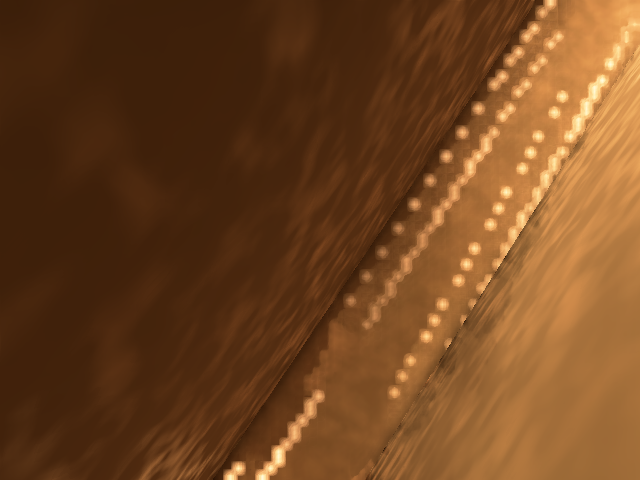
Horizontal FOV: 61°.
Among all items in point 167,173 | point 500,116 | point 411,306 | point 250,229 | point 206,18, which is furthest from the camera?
point 500,116

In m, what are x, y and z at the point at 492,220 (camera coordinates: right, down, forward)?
(0.372, -0.042, 1.174)

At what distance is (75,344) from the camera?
30.0 centimetres

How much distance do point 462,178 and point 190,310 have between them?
0.899 metres

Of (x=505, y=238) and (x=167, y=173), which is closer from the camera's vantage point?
(x=167, y=173)

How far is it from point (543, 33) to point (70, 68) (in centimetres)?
130.8

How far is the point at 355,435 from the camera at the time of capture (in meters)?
1.096

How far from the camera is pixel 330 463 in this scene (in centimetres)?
108.8

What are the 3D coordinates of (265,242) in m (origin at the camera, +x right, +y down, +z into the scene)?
(-0.050, 0.002, 0.500)

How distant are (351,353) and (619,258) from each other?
2.549ft

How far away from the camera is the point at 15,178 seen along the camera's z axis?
19.5 centimetres

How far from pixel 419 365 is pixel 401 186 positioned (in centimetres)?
36.8

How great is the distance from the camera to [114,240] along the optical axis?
275 millimetres

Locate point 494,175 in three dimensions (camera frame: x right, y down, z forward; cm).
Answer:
(38.4, -14.2, 119.8)

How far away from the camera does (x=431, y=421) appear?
0.754 meters

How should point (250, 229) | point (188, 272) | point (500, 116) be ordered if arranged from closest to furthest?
point (188, 272)
point (250, 229)
point (500, 116)

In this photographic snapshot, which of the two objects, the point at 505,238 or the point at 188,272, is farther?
the point at 505,238

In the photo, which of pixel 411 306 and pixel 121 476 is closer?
pixel 121 476

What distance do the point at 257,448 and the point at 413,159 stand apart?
2.148 feet

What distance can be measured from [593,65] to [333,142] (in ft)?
3.278

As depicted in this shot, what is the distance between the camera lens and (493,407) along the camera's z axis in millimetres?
487

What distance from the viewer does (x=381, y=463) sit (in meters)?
0.985

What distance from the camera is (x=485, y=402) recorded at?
1.727ft
